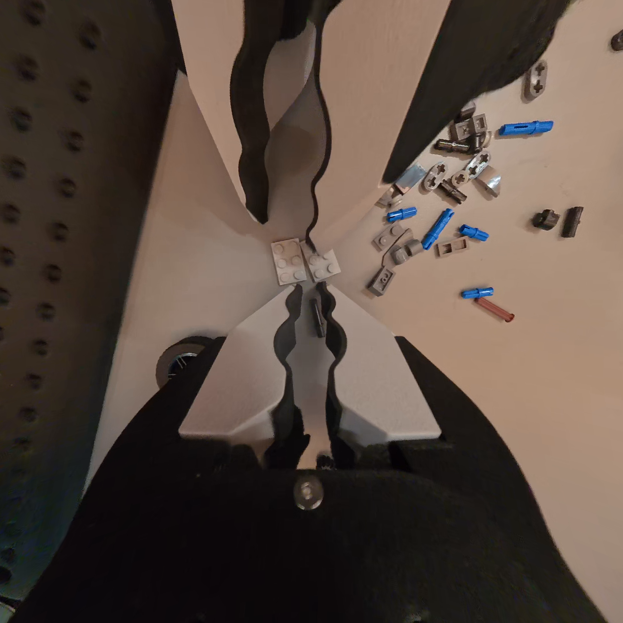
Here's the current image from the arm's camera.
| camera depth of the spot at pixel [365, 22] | 2.1 in. |
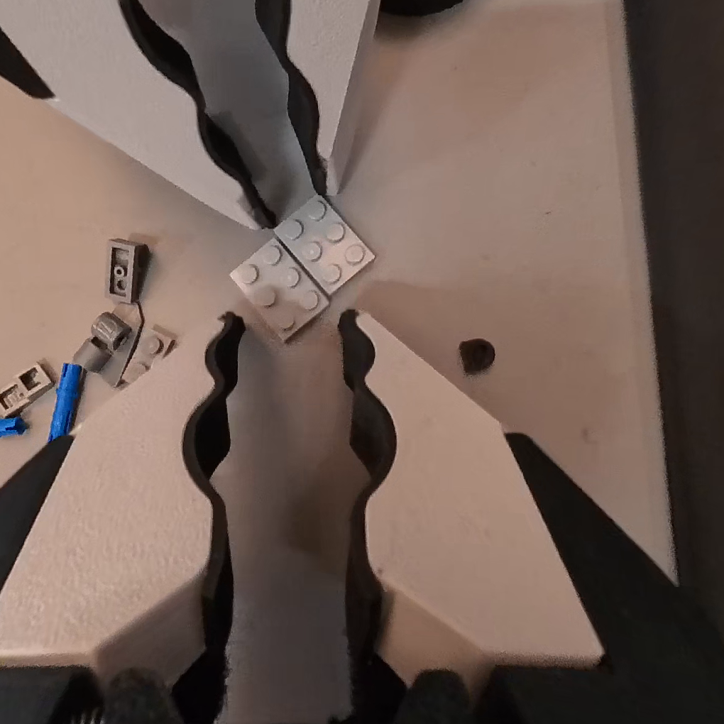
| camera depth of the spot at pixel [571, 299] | 6.2 in. |
